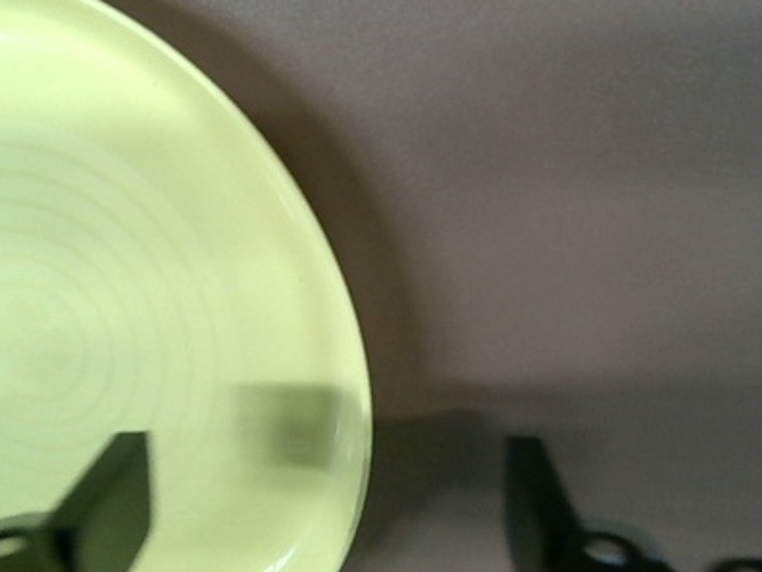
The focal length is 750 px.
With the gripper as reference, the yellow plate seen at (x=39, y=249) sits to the left.
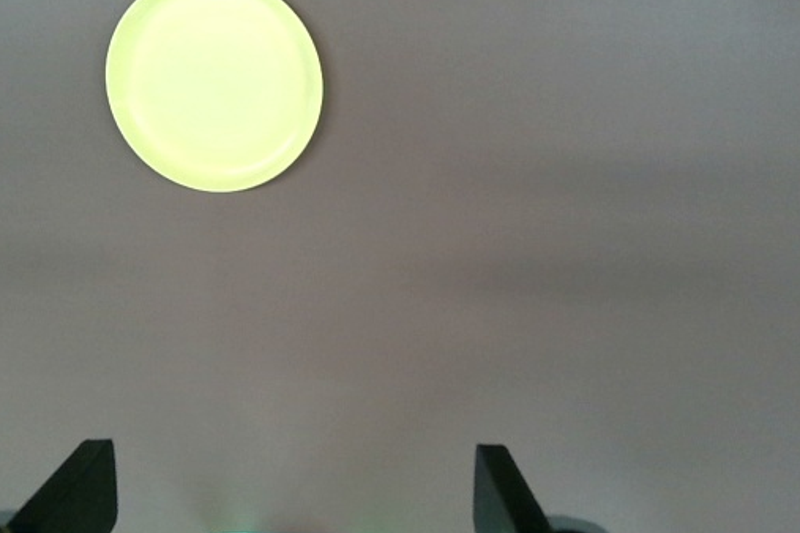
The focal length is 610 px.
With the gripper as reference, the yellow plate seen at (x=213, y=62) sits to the left.
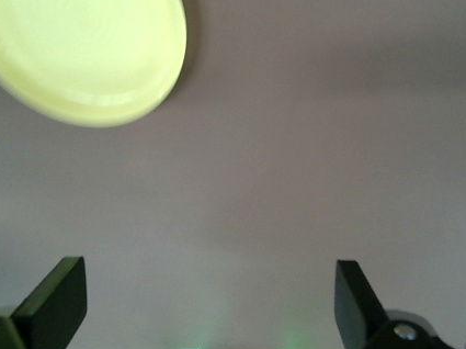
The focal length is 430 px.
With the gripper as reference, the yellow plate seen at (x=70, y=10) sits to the left.
